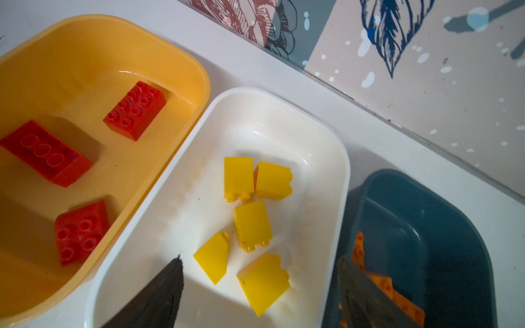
### Distance check: which is closer to the gripper's fingertips, the teal tray at <454, 227> or the yellow brick at <264, 284>?
the yellow brick

### To get to the teal tray at <454, 227>, does the white tray at <269, 121> need to travel up or down in the frame?
down

### In the frame, is the teal tray at <454, 227> to the right or to the left of the white tray at <269, 121>?
right

### If the gripper moves 10 centimetres forward, will its fingertips overshoot the white tray at <269, 121>?
no

